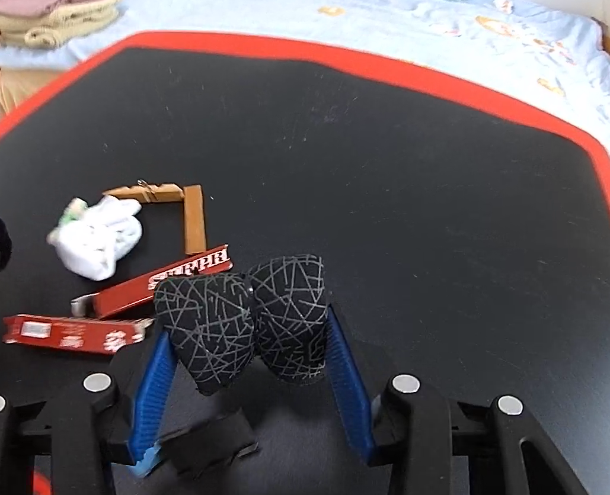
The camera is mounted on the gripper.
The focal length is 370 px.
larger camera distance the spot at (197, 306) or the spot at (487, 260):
The spot at (487, 260)
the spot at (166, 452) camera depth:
13.1cm
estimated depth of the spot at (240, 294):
10.3cm
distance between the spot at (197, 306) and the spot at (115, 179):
20.3cm
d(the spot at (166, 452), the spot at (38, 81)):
89.1cm
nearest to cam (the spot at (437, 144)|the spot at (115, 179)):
The spot at (115, 179)
